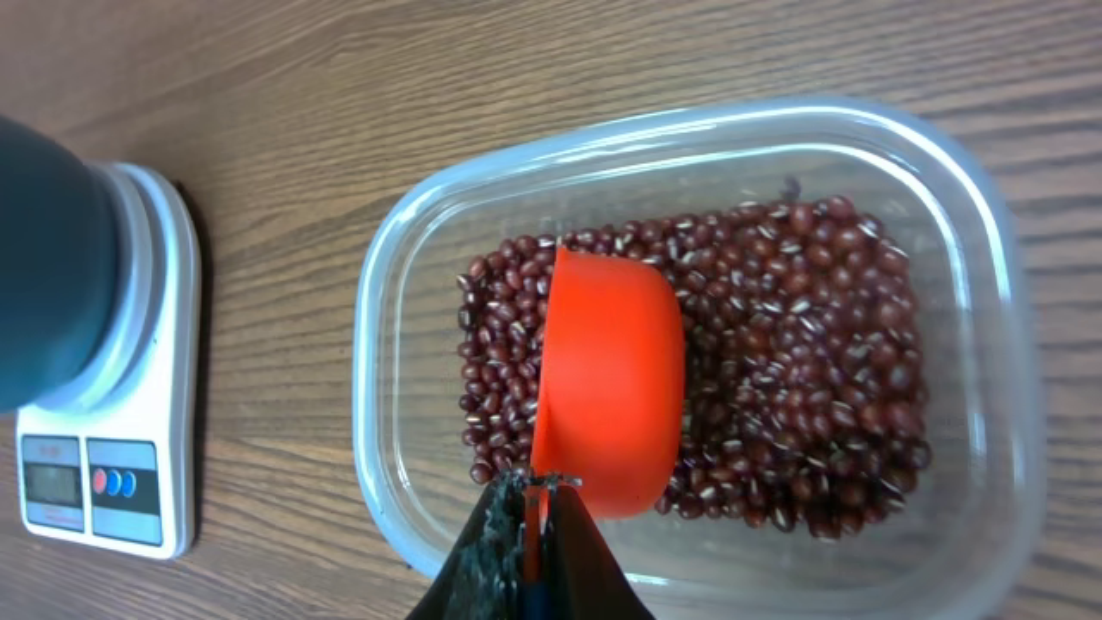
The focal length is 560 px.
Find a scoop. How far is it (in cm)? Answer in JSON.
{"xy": [606, 438], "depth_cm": 12.0}
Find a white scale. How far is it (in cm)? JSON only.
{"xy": [100, 433], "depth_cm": 31.1}
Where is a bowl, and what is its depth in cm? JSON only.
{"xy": [932, 565], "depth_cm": 15.7}
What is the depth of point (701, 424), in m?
0.167
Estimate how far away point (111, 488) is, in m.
0.306
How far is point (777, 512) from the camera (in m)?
0.146
